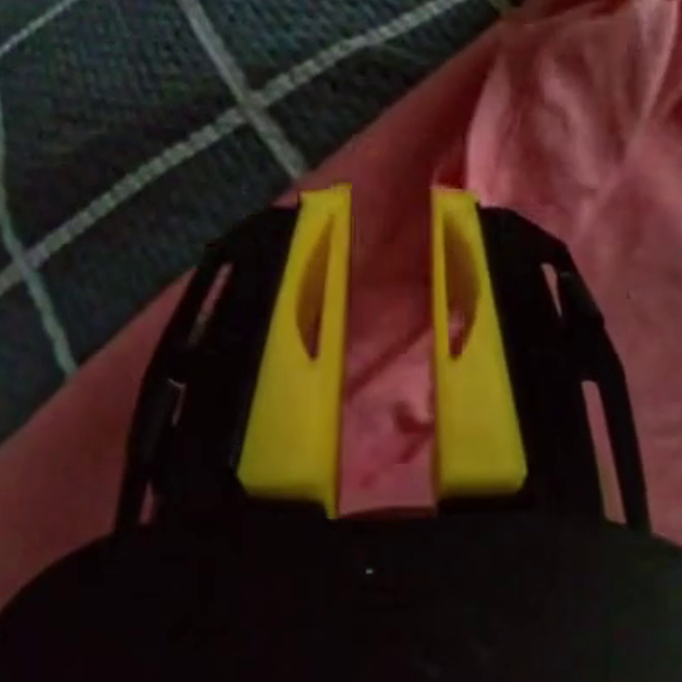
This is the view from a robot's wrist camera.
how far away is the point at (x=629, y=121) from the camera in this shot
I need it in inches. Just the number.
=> 7.5
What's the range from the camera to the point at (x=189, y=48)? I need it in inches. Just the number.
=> 9.7
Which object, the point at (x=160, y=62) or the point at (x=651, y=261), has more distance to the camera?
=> point at (x=160, y=62)
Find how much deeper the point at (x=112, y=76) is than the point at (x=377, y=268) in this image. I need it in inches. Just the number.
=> 1.6
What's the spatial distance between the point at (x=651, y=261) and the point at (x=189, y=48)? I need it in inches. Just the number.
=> 11.2
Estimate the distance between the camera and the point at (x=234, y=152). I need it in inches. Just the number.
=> 9.3
